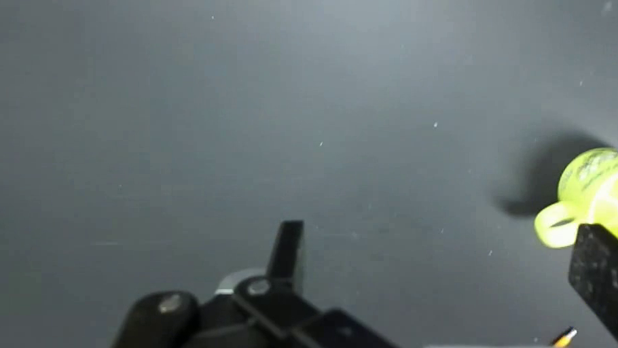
Point [4, 192] appears at a camera distance of 623 mm.
The estimated depth of point [418, 284] from the camera is 542 mm.
The range from the camera to point [473, 185] is 510 mm.
In the real scene, point [448, 149] and point [418, 284] are separated by 153 mm, point to point.
Of point [610, 168] and point [255, 54], the one farther from the camera is point [255, 54].
Point [570, 78] lies at roughly 471 mm from the camera.
The depth of point [448, 149] is 508 mm.
